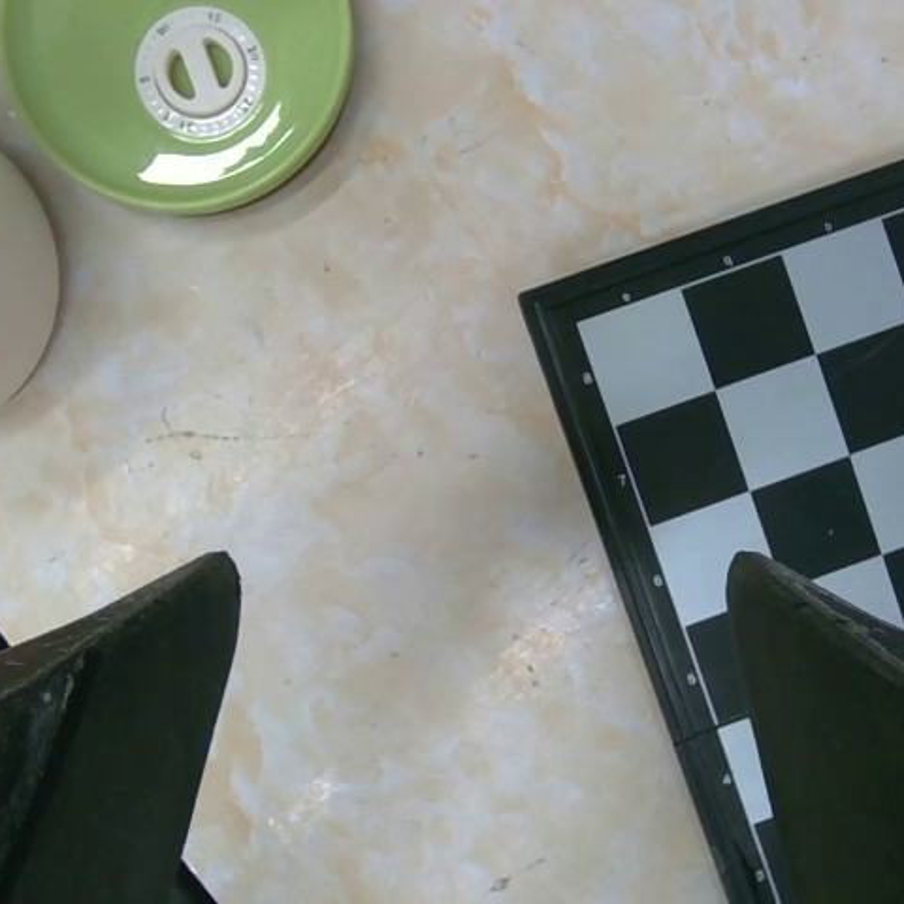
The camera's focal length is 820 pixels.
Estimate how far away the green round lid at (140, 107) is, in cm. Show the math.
True size ≈ 10.5 cm
Opposite edges: (17, 107), (341, 107)
Size in pixels = 341 - 17 = 324 px
Depth = focal length * true size / size in pixels = 820 * 10.5 / 324 = 26.6 cm
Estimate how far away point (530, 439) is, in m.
0.288
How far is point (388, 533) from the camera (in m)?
0.288
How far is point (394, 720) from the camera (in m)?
0.291
